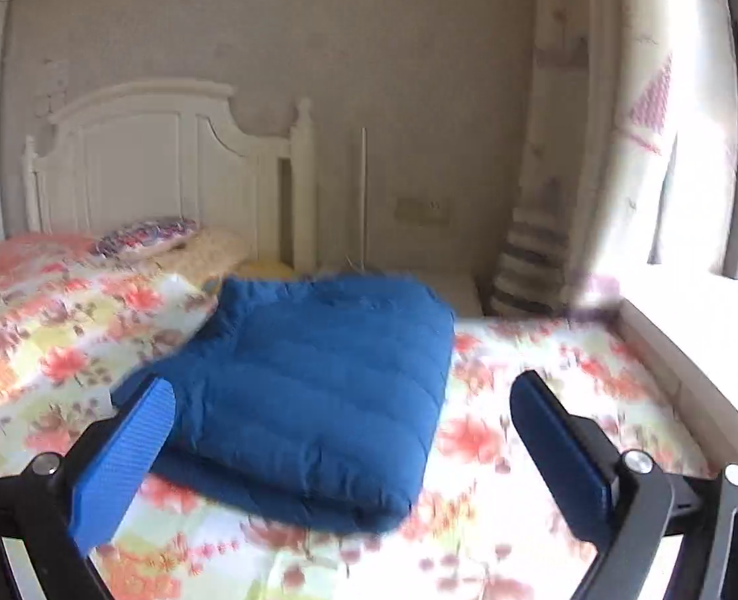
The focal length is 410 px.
From the camera's point of view, is the spot at pixel x=434, y=61 more than 3000 millimetres away? (yes/no)
No

Camera distance of the spot at pixel x=2, y=351 (millimetres)? Roughly is fine. Number only.
386

Say the depth of the spot at pixel x=385, y=311. Use millimetres. Roughly is fine. Number only.
424

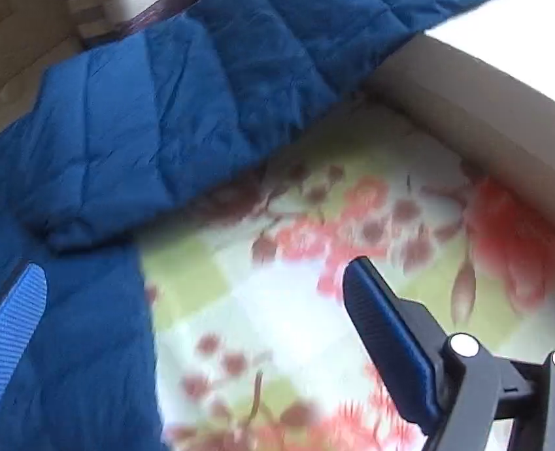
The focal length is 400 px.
From the camera's point of view, is the spot at pixel x=82, y=136 more than 300 millimetres away? (yes/no)
No

Camera distance of the spot at pixel x=425, y=122 (millimetres)? Roughly is fine. Number only.
229

Say the depth of the spot at pixel x=212, y=128. Use millimetres. Roughly is fine. Number only.
222

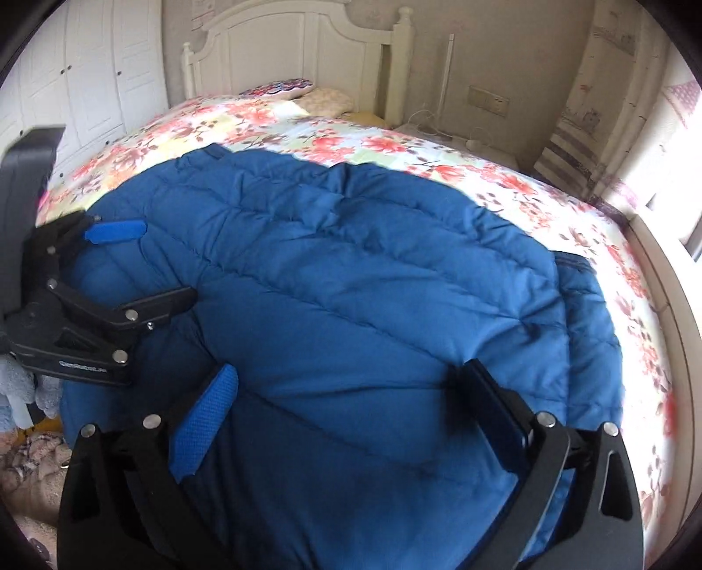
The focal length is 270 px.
From the camera's point of view, is the spot at pixel x=374, y=417 more than 70 millimetres away? (yes/no)
Yes

Camera distance of the spot at pixel x=527, y=324 (millimetres)? Roughly is fine. Number only.
132

Say the depth of the spot at pixel x=162, y=147. Use millimetres. Roughly is fine. Number only.
347

